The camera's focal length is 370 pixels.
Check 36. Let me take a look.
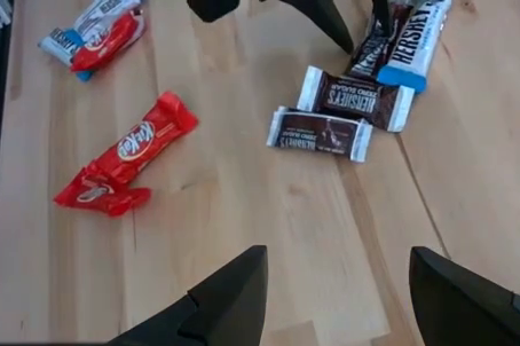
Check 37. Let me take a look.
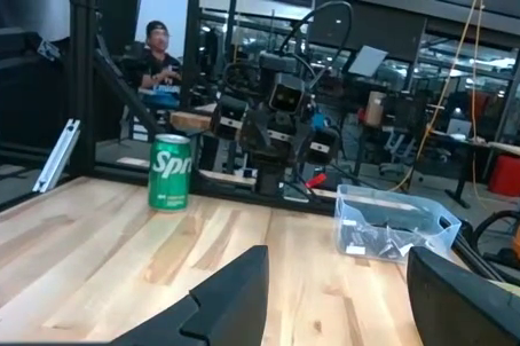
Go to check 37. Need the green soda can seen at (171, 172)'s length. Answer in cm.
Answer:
around 12.3 centimeters
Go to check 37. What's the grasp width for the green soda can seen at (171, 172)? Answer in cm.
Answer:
around 6.1 centimeters
